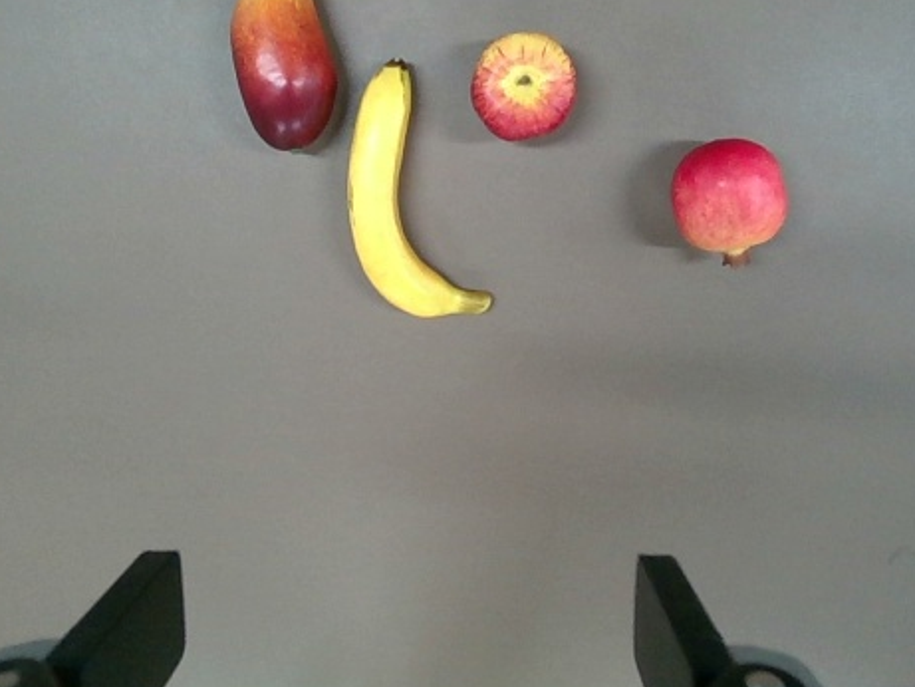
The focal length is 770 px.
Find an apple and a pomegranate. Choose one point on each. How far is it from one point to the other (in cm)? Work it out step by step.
Apple: at (522, 78), depth ≈ 49.4 cm
Pomegranate: at (731, 201), depth ≈ 49.6 cm
Gap across the image ≈ 15.6 cm
Depth gap = 49.6 - 49.4 = 0.2 cm
Distance = sqrt(gap across the image^2 + depth gap^2) = sqrt(15.6^2 + 0.2^2) = 15.6 cm
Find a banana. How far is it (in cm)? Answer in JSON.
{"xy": [395, 267], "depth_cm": 55.6}
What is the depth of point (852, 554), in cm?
62.4
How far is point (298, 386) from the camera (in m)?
0.62
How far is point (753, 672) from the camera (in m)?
0.11
